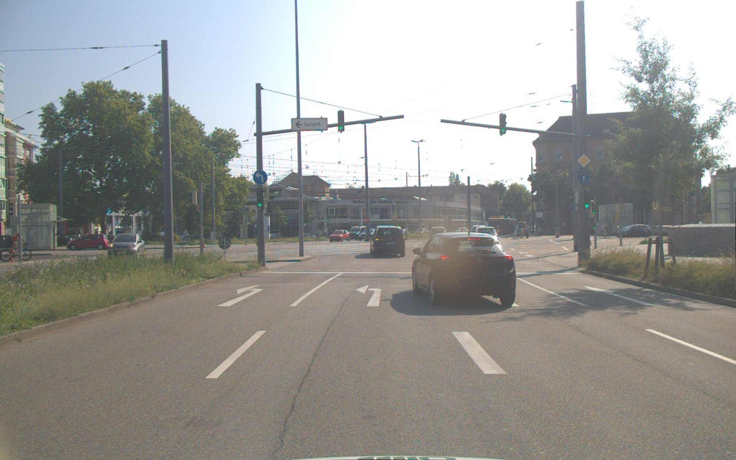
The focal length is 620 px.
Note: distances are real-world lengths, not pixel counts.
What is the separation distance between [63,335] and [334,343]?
3.90 metres

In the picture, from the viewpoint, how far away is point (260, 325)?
981 cm

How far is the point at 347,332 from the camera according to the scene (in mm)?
9221

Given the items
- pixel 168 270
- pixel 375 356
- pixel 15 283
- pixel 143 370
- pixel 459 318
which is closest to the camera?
pixel 143 370

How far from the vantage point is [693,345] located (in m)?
8.30

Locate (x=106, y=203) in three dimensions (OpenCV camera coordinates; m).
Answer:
(-34.46, -2.81, 79.80)

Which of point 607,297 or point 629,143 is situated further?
point 629,143

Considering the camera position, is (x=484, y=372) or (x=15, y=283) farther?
(x=15, y=283)

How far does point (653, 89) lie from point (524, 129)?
8.55m

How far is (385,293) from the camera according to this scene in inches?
587

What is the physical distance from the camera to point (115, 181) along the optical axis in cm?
7797

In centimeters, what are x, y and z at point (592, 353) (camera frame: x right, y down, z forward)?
(274, 152, 777)

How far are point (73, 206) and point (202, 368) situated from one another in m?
77.9

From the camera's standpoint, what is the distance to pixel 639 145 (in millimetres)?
18360

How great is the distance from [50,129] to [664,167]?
258 feet

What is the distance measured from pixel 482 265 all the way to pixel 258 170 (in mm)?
15898

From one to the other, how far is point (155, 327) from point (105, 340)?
1265mm

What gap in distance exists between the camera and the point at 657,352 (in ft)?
26.0

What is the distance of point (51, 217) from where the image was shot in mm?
59242

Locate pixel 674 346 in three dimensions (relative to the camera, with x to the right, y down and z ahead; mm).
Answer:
(3995, 1518, 8219)

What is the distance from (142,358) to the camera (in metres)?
7.19

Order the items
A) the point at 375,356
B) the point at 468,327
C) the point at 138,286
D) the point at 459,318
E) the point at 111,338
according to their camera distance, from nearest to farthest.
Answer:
the point at 375,356
the point at 111,338
the point at 468,327
the point at 459,318
the point at 138,286

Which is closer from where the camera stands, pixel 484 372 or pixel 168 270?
pixel 484 372
